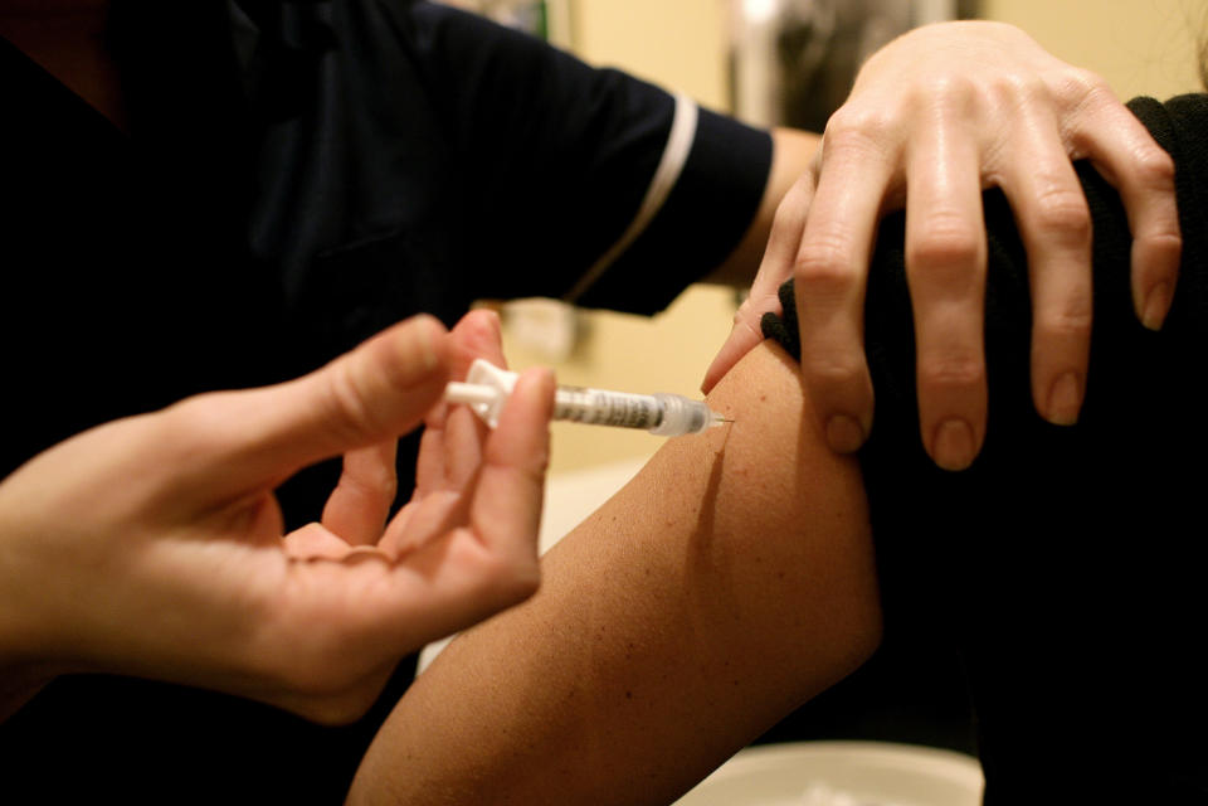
The distance from the camera to the syringe at [588, 404] is 27 cm.
The syringe barrel at [608, 407] is approximately 1 cm in width.
By my estimate, the syringe barrel at [608, 407] is 28 cm from the camera.
